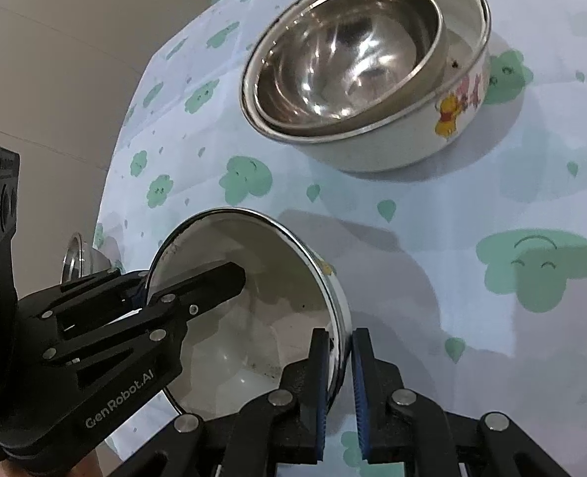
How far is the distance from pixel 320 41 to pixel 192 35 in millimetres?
426

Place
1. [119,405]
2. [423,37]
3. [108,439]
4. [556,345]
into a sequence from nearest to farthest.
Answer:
[119,405]
[556,345]
[423,37]
[108,439]

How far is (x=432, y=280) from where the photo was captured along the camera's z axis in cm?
15.0

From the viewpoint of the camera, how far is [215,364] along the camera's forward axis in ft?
0.503

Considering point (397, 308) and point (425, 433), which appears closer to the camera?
point (425, 433)

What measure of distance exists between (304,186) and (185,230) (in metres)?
0.105

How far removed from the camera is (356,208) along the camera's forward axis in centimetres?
18.7

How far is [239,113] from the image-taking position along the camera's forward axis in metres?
0.288

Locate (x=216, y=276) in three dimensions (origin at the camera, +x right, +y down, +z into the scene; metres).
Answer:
(-0.039, 0.019, 0.149)

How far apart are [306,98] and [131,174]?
0.361 meters

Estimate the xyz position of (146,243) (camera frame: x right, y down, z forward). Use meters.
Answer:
(-0.181, 0.004, 0.344)

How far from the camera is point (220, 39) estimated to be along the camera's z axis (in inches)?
14.84

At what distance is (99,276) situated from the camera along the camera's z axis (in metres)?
0.155

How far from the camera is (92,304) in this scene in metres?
0.131

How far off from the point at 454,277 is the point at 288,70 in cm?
17.5

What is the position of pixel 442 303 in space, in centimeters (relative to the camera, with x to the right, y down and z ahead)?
(7.8, 3.4, 14.4)

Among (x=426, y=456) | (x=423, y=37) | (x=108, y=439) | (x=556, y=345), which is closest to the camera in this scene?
(x=426, y=456)

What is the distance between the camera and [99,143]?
29.23 inches

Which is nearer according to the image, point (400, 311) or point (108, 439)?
point (400, 311)

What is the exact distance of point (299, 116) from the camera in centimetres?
17.9

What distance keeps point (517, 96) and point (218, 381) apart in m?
0.243

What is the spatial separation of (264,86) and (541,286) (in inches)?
8.06

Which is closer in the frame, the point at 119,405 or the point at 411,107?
the point at 119,405
